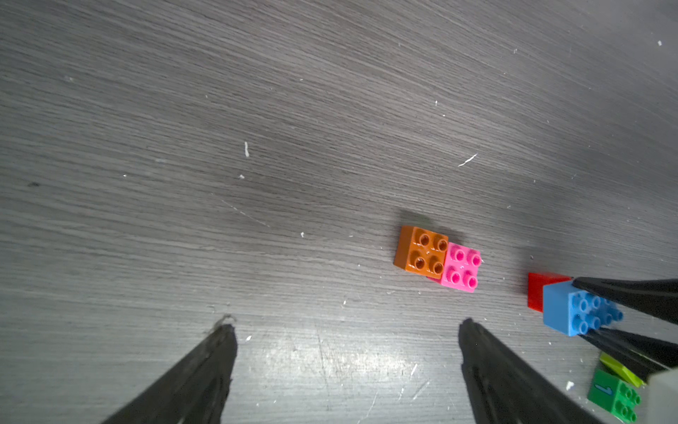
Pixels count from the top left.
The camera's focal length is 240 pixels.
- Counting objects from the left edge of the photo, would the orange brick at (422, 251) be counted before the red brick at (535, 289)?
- yes
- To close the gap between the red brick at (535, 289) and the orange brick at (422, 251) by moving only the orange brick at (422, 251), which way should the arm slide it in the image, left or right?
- right
